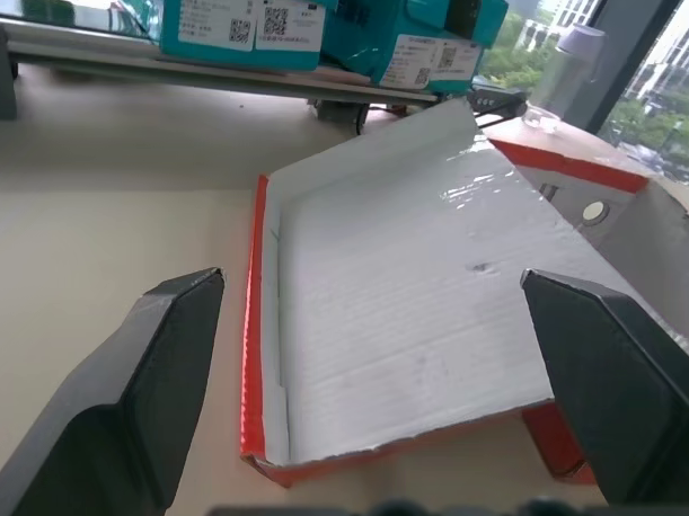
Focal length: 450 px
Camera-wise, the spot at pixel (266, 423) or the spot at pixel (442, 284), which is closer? The spot at pixel (266, 423)
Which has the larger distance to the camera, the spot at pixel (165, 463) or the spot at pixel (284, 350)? The spot at pixel (284, 350)
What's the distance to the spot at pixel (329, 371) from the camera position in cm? About 18.5 cm
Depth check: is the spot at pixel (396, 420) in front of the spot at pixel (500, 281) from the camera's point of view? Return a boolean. True
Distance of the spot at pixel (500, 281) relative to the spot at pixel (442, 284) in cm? About 2.4 cm
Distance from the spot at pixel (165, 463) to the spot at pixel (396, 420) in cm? About 10.2 cm
